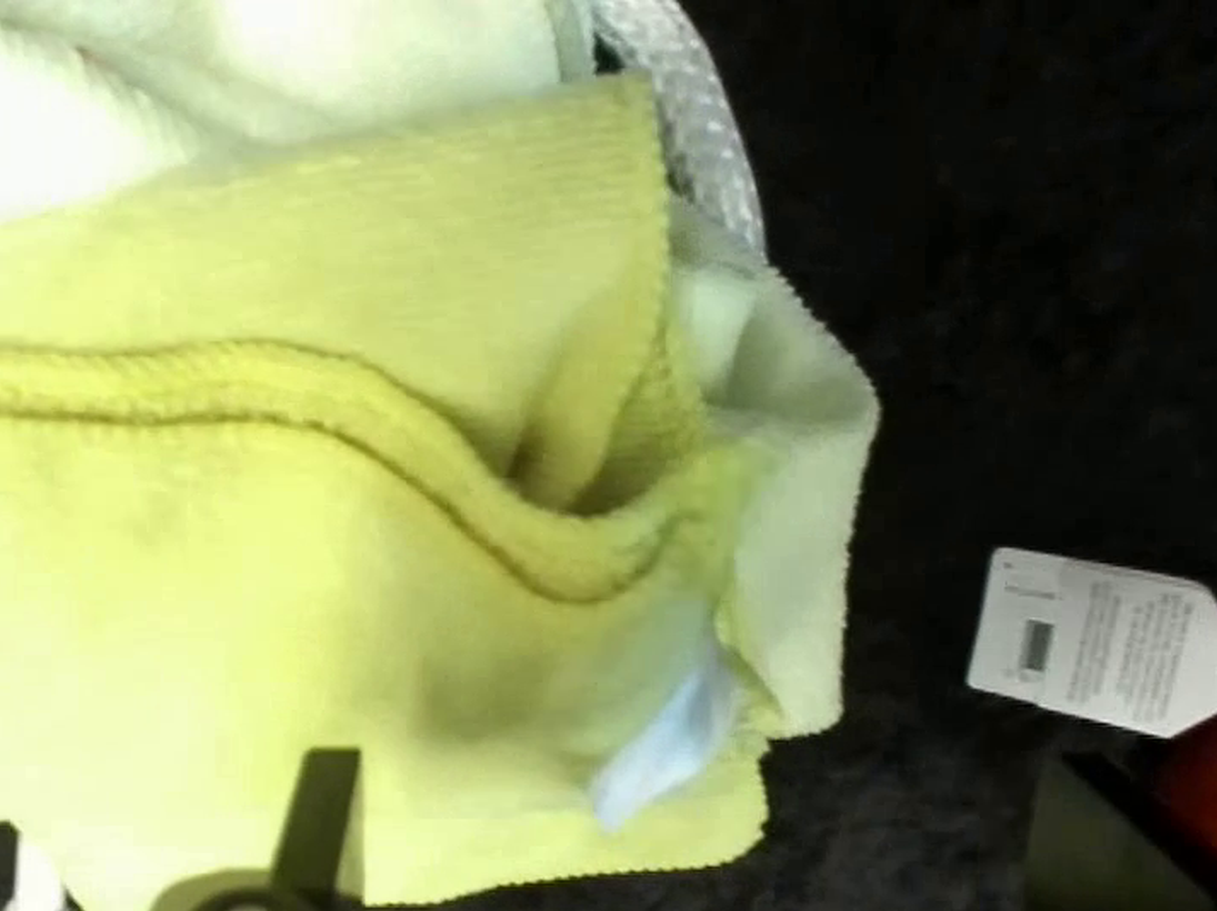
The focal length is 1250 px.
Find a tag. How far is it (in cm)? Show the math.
Location: (1110, 642)
Edge pixels: (1107, 724), (1139, 573)
Apparent size = sqrt((1139 - 1107)**2 + (724 - 573)**2) = 154 px
True size ~ 3.2 cm
Depth = focal length * true size / apparent size = 1250 * 3.2 / 154 = 26.0 cm
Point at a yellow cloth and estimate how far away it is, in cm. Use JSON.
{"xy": [192, 594], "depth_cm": 16.8}
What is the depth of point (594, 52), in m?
0.224
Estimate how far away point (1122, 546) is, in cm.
26.2
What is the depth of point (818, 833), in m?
0.295
